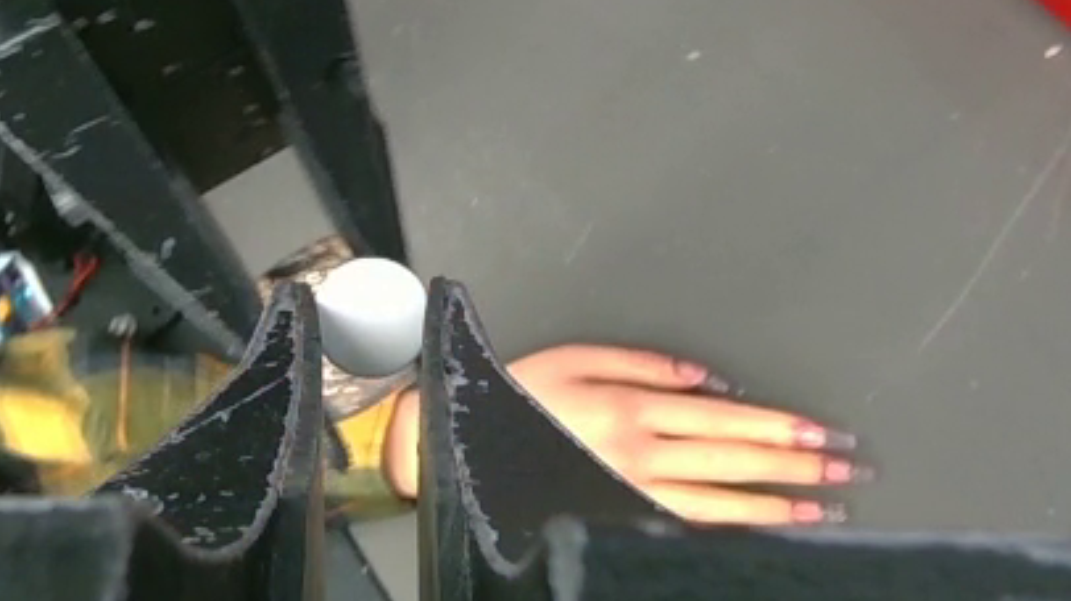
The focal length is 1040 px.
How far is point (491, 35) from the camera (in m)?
0.574
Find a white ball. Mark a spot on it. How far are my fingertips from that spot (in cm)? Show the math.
Where the fingertips would meet: at (385, 302), depth ≈ 14.9 cm
White ball: at (373, 299), depth ≈ 14.0 cm
Ahead = object depth - fingertip depth = 14.0 - 14.9 = -0.9 cm
Right of the fingertips ≈ -0.1 cm
Down from the fingertips ≈ -0.2 cm
Total distance = √(ahead² + right² + down²) = √((-0.9)² + (-0.1)² + (-0.2)²) = 0.9 cm
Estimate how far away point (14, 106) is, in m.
0.181
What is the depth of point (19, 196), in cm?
51.8
